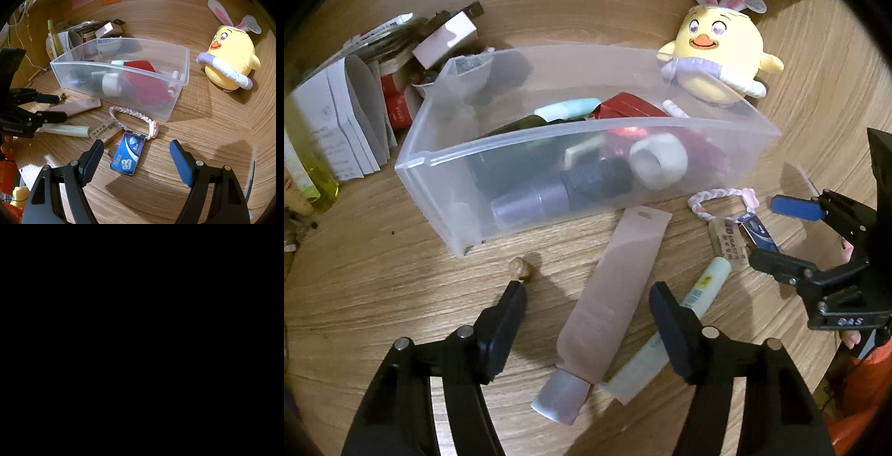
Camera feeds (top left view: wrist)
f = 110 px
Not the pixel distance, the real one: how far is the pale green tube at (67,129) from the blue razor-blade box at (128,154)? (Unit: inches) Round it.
4 inches
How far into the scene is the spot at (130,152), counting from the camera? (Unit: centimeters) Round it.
12 centimeters
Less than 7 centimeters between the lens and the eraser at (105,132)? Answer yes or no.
no
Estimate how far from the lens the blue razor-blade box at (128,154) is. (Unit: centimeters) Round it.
11 centimeters
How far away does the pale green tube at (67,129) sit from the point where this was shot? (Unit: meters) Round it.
0.13 meters
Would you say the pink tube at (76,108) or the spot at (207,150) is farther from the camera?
the pink tube at (76,108)
